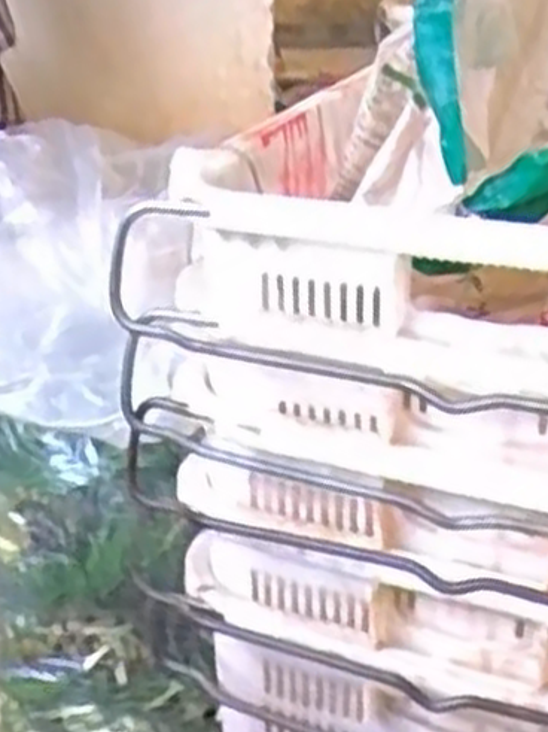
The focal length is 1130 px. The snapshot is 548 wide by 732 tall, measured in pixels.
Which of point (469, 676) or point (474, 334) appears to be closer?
point (474, 334)

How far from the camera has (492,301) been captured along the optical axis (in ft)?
2.922

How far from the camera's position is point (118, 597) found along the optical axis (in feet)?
3.326

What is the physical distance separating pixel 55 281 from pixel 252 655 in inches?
15.63

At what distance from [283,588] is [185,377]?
0.578ft

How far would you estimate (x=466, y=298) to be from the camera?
2.907 feet

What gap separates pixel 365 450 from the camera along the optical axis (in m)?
0.779

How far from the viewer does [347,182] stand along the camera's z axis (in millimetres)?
942

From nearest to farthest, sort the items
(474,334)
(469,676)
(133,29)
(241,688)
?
1. (474,334)
2. (469,676)
3. (241,688)
4. (133,29)

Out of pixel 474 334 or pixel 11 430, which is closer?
pixel 474 334

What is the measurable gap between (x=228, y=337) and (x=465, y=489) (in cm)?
18.8

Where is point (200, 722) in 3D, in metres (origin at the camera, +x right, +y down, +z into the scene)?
(-0.072, 0.344, 1.091)

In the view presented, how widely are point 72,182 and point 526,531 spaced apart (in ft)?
1.945

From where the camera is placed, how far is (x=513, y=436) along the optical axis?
0.735 metres

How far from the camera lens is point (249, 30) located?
142.7 centimetres

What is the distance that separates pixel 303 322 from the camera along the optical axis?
757mm

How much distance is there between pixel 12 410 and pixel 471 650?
417 mm

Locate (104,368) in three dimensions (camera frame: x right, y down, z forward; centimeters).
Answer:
(-14.7, 0.3, 97.5)

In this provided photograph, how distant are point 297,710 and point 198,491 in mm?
191

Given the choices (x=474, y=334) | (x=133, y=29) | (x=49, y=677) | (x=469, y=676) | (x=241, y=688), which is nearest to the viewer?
(x=474, y=334)

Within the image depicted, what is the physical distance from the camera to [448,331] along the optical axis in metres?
0.724

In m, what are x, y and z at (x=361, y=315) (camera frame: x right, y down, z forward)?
(0.056, -0.033, 0.743)
